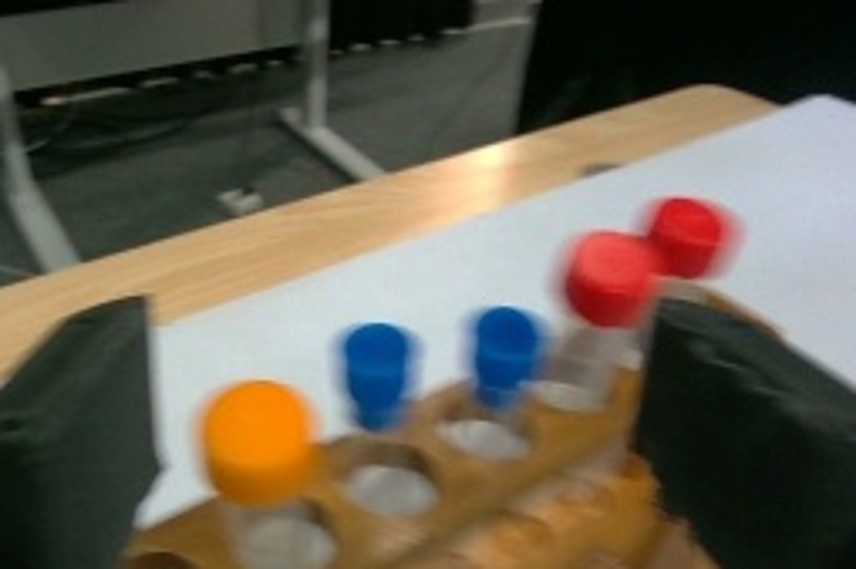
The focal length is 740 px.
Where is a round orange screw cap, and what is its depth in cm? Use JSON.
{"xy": [257, 425], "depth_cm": 12.7}
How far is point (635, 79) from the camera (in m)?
1.495
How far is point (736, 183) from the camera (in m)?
0.485
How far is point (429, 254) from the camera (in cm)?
40.2
